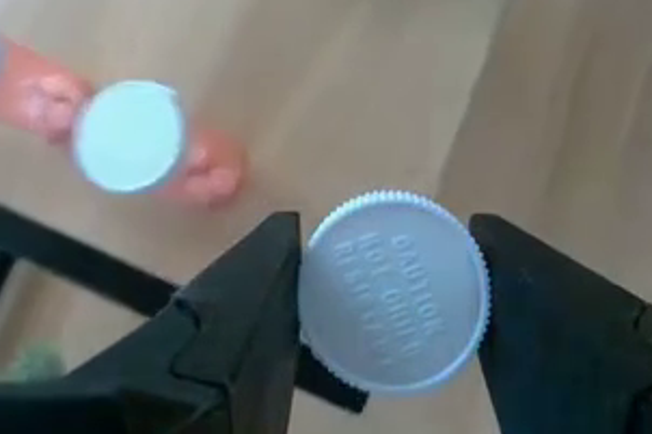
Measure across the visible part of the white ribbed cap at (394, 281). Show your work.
Real size ≈ 2.6 cm
Opposite edges: (394, 193), (394, 391)
Size in the image = 391 - 193 = 198 px
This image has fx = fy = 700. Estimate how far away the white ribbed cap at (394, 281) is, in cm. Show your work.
Depth = focal length * real size / size in the image = 700 * 2.6 / 198 = 9.2 cm
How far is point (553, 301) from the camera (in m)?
0.08
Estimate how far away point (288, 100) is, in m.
0.22
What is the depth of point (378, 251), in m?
0.09
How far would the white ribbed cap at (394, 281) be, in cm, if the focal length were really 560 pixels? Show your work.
Depth = focal length * real size / size in the image = 560 * 2.6 / 198 = 7.4 cm
